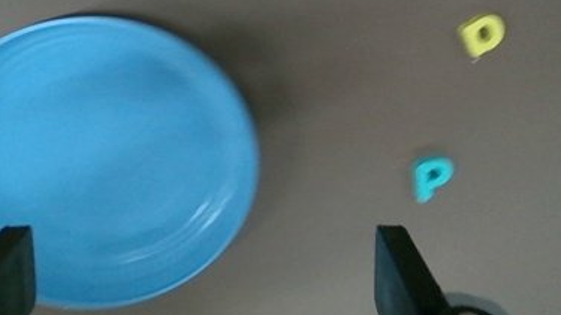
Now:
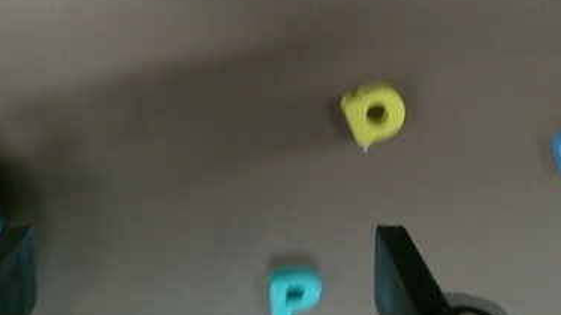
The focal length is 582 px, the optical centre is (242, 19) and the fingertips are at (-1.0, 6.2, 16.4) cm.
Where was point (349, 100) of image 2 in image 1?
[464, 26]
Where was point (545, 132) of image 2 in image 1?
out of view
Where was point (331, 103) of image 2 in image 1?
[452, 30]
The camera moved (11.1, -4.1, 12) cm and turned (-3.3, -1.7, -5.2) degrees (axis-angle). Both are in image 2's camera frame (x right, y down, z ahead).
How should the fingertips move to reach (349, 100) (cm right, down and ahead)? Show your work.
Same point in image 1: (464, 26)
Lens distortion: small
With the camera's turn undone = (464, 26) rotated by (3.3, 1.7, 5.2) degrees = (484, 14)
Parallax in x = 484 - 349 = 135 px
Pixels from centre = 484 - 242 = 242 px
Depth = (focal length × move right - pixels from centre × move ahead) / parallax = (582 × 11.1 - 242 × 12) / 135 = (6460.2 - 2904) / 135 = 3556.2 / 135 = 26.3 cm
Right of the camera = (x - centre x) × depth / focal length = (349 - 242) × 26.3 / 582 = 4.8 cm
Down from the camera = (y - centre y) × depth / focal length = (100 - 19) × 26.3 / 582 = 3.7 cm
From the fingertips = (right, down, depth) - fingertips = (4.8, 3.7, 26.3) - (-1.0, 6.2, 16.4) = (5.8, -2.5, 9.9) cm
Is that point where the fingertips would close? no
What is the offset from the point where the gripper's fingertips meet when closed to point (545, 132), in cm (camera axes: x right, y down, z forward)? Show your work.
Same point in image 1: out of view, so can't triangulate
Depth ≈ 27.5 cm
Right of the camera ≈ 14.5 cm
Down from the camera ≈ 5.4 cm
From the fingertips = (right, down, depth) - fingertips = (14.5, 5.4, 27.5) - (-1.0, 6.2, 16.4) = (15.5, -0.8, 11.1) cm
Is that point where the fingertips would close? no
